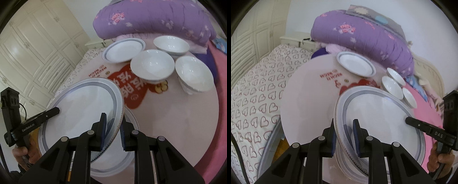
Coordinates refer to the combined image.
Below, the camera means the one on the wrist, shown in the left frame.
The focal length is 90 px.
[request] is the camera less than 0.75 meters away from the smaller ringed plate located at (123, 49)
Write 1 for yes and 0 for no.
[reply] 1
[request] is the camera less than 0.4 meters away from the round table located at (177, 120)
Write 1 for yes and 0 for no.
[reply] 1
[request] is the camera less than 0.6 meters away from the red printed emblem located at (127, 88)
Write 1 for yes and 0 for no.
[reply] 1
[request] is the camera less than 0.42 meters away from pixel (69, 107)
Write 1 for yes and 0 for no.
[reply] 1
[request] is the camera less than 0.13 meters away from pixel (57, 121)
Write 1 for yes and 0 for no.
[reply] 0
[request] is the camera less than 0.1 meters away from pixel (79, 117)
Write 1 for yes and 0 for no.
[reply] 0
